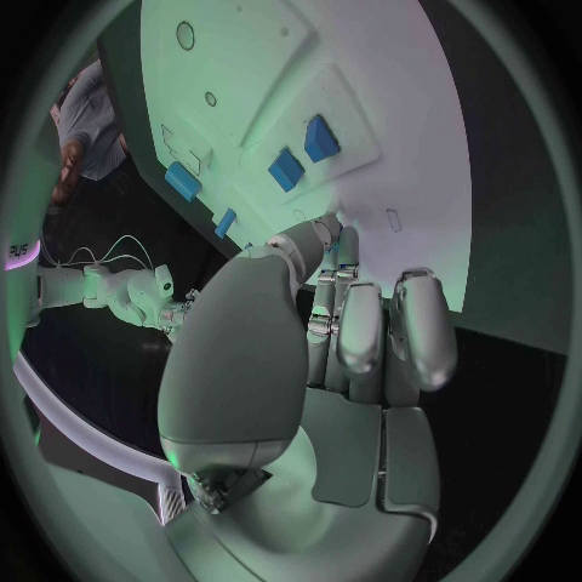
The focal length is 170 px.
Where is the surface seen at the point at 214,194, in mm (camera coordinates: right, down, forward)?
(-136, -135, 248)

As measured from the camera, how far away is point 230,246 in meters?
0.53

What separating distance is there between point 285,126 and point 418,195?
99 millimetres

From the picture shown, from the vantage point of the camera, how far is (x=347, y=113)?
0.226ft

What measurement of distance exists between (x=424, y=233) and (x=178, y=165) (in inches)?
13.38

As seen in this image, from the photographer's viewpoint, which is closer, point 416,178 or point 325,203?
point 416,178

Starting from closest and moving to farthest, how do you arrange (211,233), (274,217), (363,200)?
(363,200)
(274,217)
(211,233)

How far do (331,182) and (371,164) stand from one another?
37mm

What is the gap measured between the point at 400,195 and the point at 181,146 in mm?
236

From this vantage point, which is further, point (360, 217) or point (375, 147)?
point (360, 217)

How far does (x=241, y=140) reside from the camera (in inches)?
4.66

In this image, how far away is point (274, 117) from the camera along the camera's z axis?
0.10 metres

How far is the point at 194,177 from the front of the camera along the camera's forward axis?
0.23 metres

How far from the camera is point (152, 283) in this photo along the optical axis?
0.28 meters

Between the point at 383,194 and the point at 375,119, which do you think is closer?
the point at 375,119

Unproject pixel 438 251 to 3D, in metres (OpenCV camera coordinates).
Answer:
(0.121, -0.027, 0.104)

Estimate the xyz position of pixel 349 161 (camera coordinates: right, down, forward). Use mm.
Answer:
(38, -69, 93)

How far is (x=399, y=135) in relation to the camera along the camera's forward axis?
6.5cm

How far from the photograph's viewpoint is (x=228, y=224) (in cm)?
23.6

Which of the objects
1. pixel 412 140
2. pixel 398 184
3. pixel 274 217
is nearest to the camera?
pixel 412 140

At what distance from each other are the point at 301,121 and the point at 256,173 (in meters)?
0.07

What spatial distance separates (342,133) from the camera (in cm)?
8.0

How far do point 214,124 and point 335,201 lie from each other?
128 millimetres
